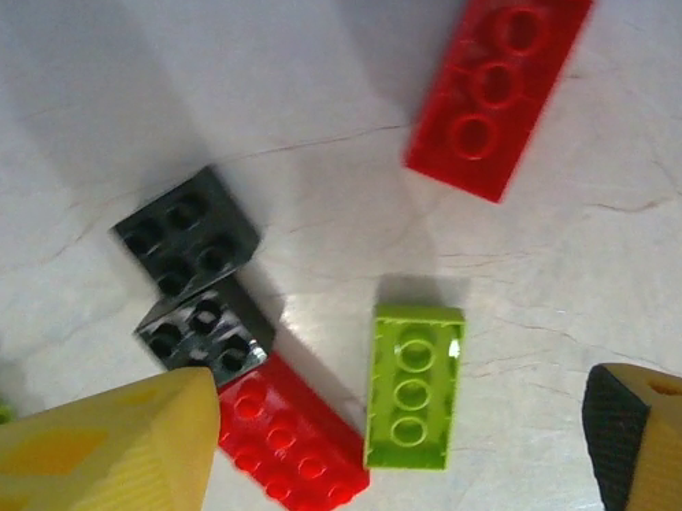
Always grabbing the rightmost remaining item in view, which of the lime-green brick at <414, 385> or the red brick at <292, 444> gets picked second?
the red brick
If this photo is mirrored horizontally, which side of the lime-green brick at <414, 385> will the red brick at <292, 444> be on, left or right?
right
